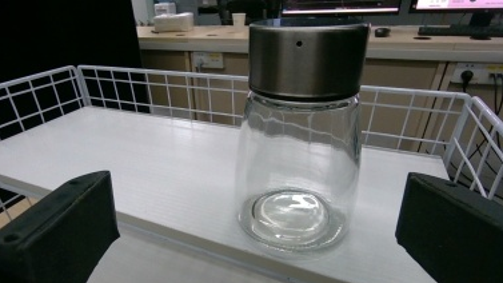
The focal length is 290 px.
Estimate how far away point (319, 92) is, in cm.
11.2
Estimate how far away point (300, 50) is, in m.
0.106
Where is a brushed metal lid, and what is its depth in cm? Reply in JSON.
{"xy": [307, 50], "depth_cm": 10.6}
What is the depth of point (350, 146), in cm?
13.0
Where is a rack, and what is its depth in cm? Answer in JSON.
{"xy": [198, 99], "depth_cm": 174.8}
